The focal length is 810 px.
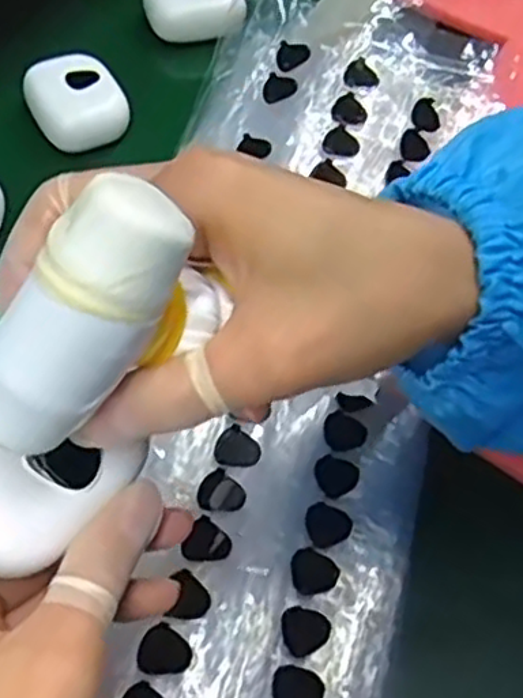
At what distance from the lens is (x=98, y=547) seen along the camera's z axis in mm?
201

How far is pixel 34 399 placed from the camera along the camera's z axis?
16.7 centimetres

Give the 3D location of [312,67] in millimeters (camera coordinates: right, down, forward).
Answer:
(25, -141, 394)

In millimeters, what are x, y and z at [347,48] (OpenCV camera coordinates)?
(45, -156, 408)

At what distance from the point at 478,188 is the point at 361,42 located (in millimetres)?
222

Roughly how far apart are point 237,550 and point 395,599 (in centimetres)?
6.1

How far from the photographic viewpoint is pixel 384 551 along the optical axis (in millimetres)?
311

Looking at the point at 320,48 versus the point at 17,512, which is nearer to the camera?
the point at 17,512

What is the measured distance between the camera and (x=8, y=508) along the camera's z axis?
197 millimetres

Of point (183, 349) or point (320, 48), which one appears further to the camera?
point (320, 48)

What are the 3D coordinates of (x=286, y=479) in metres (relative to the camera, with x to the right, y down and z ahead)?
(0.010, 0.050, 0.315)

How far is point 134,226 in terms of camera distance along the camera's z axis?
152 millimetres

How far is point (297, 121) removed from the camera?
38.1cm

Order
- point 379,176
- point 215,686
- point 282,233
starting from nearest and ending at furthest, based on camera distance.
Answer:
point 282,233
point 215,686
point 379,176

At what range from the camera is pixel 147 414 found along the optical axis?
191 millimetres

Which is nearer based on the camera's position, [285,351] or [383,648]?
[285,351]

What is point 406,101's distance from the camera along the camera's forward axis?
1.297 ft

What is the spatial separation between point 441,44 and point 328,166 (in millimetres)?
101

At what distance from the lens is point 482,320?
0.652 feet

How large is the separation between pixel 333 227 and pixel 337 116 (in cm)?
21.7

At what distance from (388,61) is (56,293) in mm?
301

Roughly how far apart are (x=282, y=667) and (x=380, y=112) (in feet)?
0.84

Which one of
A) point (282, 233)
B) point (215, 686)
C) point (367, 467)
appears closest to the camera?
point (282, 233)
